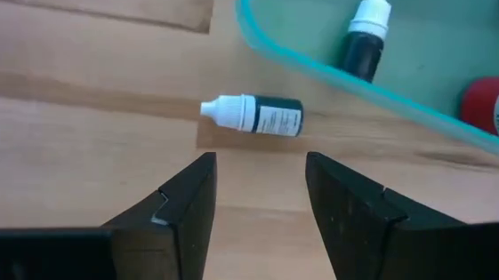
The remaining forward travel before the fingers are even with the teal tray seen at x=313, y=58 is 58 millimeters.
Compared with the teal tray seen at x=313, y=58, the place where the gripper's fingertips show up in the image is lower.
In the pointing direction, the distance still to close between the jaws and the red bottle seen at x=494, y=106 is 43 millimeters.
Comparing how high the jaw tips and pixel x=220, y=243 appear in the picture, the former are higher.
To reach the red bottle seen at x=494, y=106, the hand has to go right.
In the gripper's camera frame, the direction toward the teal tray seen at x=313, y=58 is up.
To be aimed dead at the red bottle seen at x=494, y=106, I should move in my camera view up.
